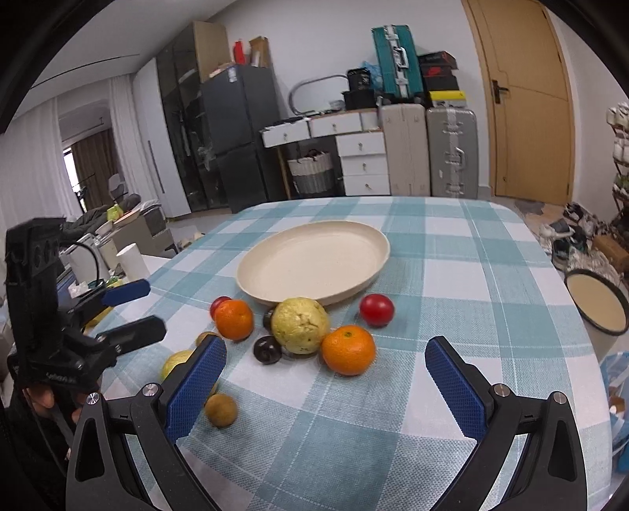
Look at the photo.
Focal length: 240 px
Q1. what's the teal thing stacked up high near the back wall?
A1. a suitcase

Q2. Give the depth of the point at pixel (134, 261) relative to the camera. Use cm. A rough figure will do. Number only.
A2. 54

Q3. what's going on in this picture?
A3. a gripper is held over a table with a checked cloth, where some fruit sits around an empty plate, with suitcases, drawers and a door in the room behind.

